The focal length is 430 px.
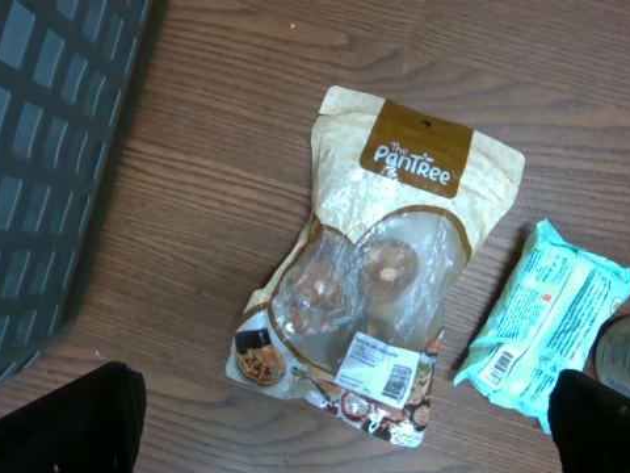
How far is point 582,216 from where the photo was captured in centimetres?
30.2

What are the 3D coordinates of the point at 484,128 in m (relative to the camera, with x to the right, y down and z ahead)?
(0.128, -0.081, 0.311)

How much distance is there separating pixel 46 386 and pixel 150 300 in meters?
0.10

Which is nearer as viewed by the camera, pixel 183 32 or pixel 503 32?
pixel 503 32

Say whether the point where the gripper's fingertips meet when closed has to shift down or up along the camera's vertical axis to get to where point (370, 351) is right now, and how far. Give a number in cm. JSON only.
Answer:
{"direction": "down", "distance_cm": 4.1}

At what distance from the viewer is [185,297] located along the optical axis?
32.3 cm

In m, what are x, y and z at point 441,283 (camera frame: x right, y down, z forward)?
(0.085, 0.031, 0.279)

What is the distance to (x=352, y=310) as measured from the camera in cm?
28.2

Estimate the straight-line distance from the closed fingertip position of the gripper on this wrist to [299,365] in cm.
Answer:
19.8

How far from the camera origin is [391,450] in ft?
1.00

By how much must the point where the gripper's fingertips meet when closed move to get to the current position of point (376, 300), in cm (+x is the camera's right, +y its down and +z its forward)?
(3.5, 0.8, 18.5)

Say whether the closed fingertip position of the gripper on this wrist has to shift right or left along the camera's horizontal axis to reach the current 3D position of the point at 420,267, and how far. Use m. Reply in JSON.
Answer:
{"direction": "right", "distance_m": 0.065}

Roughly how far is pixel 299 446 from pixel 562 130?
304 millimetres

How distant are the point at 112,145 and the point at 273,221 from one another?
4.74 inches

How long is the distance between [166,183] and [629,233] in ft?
1.14

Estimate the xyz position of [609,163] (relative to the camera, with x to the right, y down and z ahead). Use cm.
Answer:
(22.0, -5.5, 30.2)

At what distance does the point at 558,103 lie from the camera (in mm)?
308

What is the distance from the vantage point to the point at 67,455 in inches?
3.02

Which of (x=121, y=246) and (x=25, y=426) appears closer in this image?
(x=25, y=426)

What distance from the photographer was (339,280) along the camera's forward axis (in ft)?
0.93

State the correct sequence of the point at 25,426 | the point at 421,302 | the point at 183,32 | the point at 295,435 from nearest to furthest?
the point at 25,426 < the point at 421,302 < the point at 295,435 < the point at 183,32

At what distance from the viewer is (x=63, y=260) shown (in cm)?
27.1

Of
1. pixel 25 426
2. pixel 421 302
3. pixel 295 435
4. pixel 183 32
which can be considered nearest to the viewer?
pixel 25 426

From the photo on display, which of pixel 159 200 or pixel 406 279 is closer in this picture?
pixel 406 279

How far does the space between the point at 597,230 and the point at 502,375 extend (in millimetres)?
130

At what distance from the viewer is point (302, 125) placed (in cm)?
32.3

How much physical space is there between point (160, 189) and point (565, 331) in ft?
1.00
